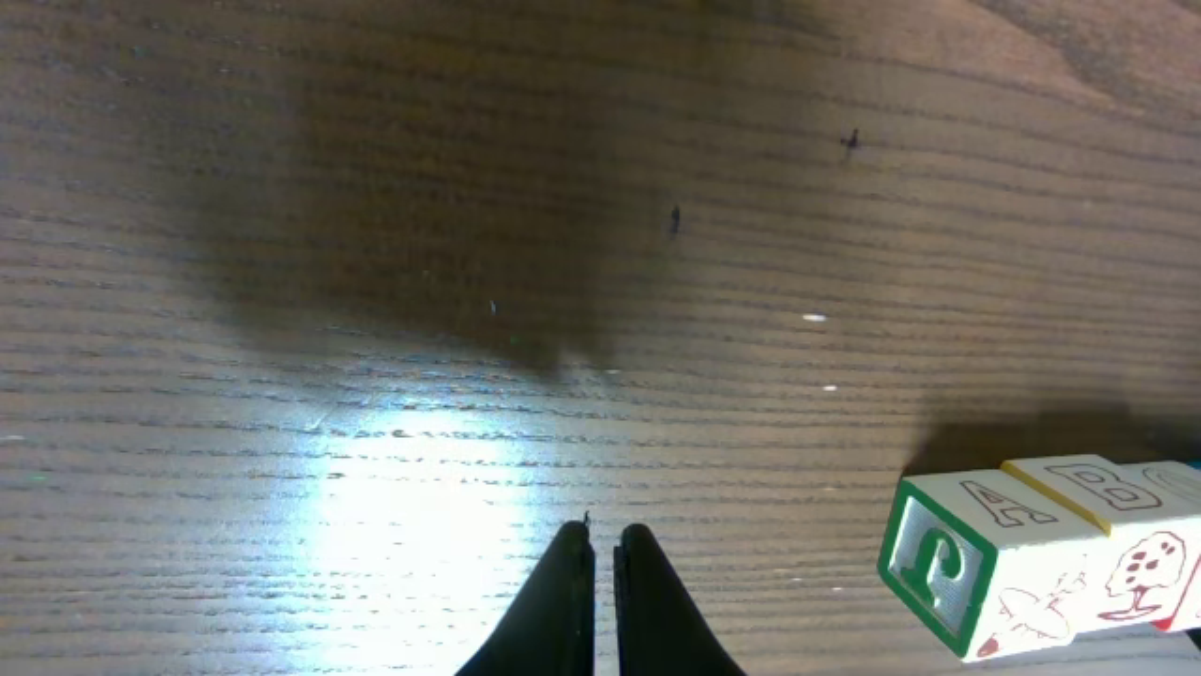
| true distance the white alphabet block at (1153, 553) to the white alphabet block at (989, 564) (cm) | 4 |
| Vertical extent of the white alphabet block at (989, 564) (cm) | 3 |
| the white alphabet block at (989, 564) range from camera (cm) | 13 |
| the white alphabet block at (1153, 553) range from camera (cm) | 14 |
